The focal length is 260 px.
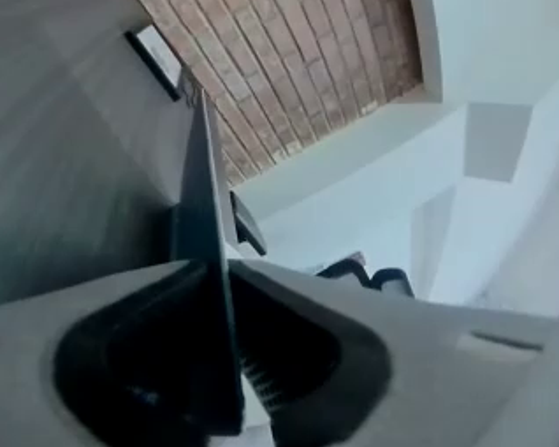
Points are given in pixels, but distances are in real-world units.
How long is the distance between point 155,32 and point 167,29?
0.090 metres

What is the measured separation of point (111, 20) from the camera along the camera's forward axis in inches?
10.66

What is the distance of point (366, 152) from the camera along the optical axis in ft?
2.822

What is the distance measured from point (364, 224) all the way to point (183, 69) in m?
0.889

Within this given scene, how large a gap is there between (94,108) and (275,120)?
0.686 meters

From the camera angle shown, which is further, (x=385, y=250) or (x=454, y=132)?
(x=385, y=250)

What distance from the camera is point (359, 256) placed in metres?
1.828

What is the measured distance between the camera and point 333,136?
3.088ft

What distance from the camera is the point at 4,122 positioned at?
10.4 cm

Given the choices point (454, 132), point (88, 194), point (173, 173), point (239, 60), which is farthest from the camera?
point (454, 132)

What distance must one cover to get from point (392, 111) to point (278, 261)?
2.369 feet

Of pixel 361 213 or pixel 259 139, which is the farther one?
pixel 361 213

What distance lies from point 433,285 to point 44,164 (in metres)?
2.979

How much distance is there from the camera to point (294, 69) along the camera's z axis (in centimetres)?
69.7

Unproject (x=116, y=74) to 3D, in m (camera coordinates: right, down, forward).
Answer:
(-0.202, -0.178, 0.253)

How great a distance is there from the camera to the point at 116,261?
0.598ft

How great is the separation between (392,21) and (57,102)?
0.909 m

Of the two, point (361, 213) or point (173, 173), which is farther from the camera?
point (361, 213)

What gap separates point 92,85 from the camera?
0.200 metres

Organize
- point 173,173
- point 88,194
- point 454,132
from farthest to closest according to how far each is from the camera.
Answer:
point 454,132 > point 173,173 > point 88,194

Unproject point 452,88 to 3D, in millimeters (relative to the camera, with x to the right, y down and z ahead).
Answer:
(603, -397, 770)

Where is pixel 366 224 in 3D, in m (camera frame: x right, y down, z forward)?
(0.349, 0.012, 1.111)

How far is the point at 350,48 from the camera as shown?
69.3 cm
